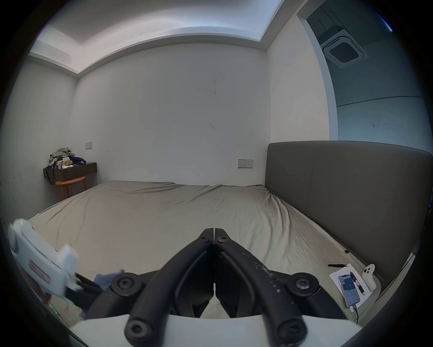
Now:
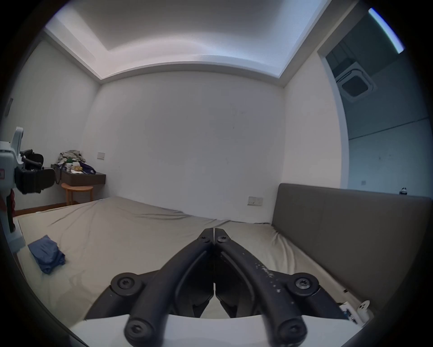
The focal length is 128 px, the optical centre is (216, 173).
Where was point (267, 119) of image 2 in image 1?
[250, 81]
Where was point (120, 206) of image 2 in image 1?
[113, 188]
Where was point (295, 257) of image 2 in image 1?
[289, 215]
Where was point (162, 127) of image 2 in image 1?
[143, 104]
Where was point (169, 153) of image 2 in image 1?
[154, 127]
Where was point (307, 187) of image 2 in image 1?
[295, 143]
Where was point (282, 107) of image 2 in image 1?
[265, 69]
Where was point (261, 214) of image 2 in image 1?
[252, 176]
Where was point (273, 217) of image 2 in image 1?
[266, 179]
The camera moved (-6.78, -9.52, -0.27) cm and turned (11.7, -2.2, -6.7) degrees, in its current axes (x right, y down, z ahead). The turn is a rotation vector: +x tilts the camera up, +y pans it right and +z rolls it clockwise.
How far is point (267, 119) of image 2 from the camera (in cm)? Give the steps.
Match in image 1: (250, 81)
Lens distortion: too large to triangulate
Depth by eye ≈ 139.4 cm
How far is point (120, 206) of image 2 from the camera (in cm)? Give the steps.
Match in image 1: (113, 188)
Lens distortion: too large to triangulate
Depth by eye ≈ 104.9 cm
